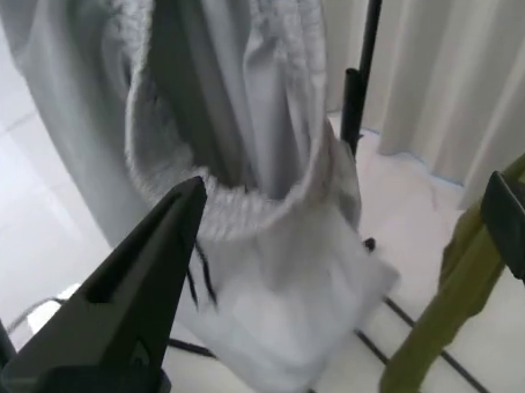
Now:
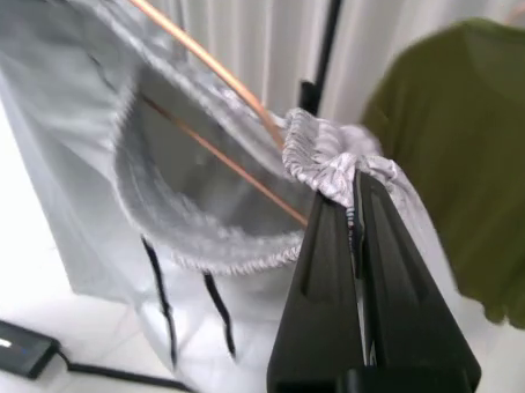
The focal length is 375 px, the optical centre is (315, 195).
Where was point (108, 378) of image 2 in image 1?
[175, 348]
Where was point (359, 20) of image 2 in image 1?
[411, 6]
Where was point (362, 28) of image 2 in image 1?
[415, 14]
